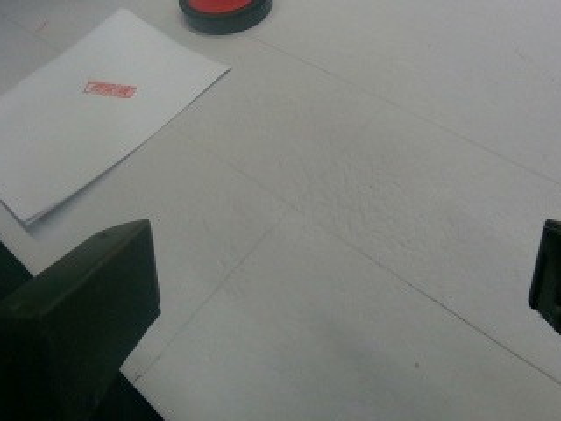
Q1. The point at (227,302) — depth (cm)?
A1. It's about 18 cm away.

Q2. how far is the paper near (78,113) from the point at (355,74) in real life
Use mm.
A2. Close to 180 mm.

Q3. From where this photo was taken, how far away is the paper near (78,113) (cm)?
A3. Estimated at 25 cm.

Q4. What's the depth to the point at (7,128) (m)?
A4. The camera is 0.25 m from the point at (7,128).

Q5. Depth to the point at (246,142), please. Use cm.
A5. Approximately 23 cm.

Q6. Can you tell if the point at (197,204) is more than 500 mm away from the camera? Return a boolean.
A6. False

